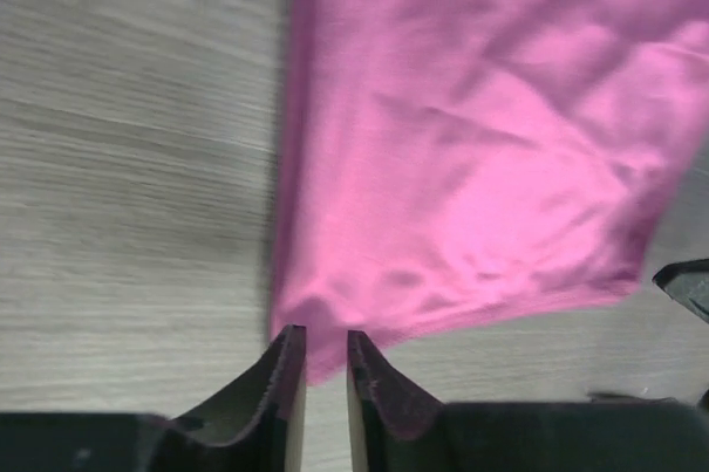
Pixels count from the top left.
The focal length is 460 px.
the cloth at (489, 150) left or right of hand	Right.
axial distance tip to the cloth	0.084 m.
